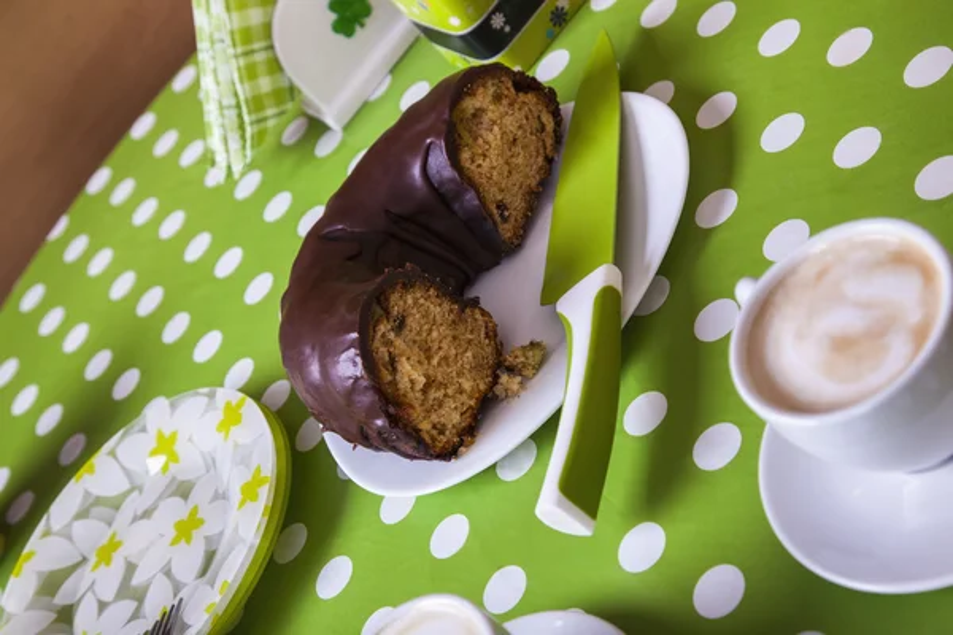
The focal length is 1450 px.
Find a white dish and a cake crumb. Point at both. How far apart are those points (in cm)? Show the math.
White dish: at (544, 324), depth: about 78.8 cm
Cake crumb: at (518, 369), depth: about 76.8 cm
Gap across the image: about 2.8 cm
Depth gap = 78.8 - 76.8 = 2.0 cm
Total distance = sqrt(gap across the image^2 + depth gap^2) = sqrt(2.8^2 + 2.0^2) = 3.4 cm
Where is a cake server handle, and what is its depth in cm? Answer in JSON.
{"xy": [586, 402], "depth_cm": 66.9}
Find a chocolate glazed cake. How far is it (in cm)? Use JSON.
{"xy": [420, 265], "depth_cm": 82.1}
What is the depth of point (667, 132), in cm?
77.9
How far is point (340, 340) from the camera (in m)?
0.747
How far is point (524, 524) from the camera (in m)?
0.731
